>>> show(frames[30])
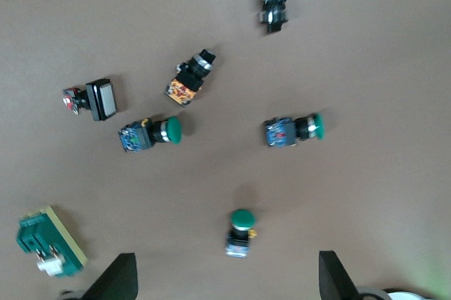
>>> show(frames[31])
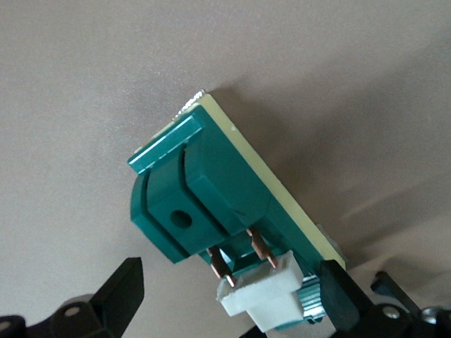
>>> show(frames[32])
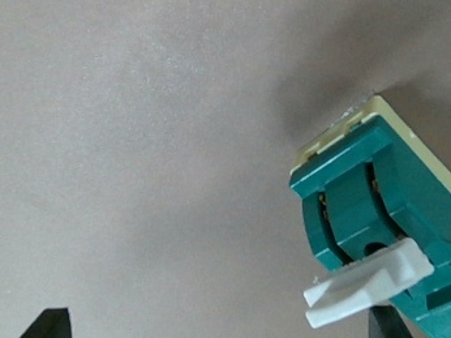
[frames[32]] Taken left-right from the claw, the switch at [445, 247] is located 7.2 cm to the right.
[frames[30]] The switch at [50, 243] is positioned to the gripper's left.
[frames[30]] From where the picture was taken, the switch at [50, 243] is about 47.5 cm away.
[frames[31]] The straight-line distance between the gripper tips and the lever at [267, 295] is 3.9 cm.
